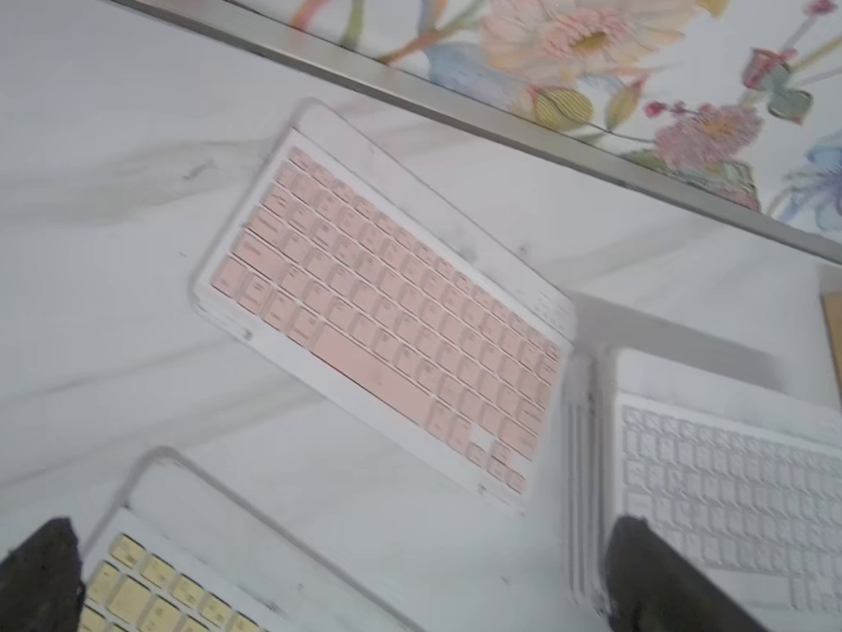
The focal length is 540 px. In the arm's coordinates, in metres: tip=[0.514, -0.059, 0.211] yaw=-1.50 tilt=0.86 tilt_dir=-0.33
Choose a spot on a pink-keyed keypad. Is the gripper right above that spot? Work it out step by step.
Pink-keyed keypad: at (323, 266)
Spot straight below the gripper: (183, 469)
Gap right in the picture ≈ 0.072 m
Gap up in the picture ≈ 0.104 m
Picture right, in the arm's axes = (cos(yaw), sin(yaw)) = (cos(-1.50), sin(-1.50)) = (0.071, -0.997)
Picture up, in the arm's axes = (-sin(yaw), cos(yaw)) = (0.997, 0.071)
Move = gap right × picture right + gap up × picture up = 0.072 × (0.071, -0.997) + 0.104 × (0.997, 0.071) = (0.109, -0.064) m
Goal = tip + move = (0.514, -0.059) + (0.109, -0.064) = (0.623, -0.123) m
Length of the move = √(0.109² + (-0.064)²) = 0.126 m
Lined up (within 0.02 m)? 0.126 ≥ 0.02, so no
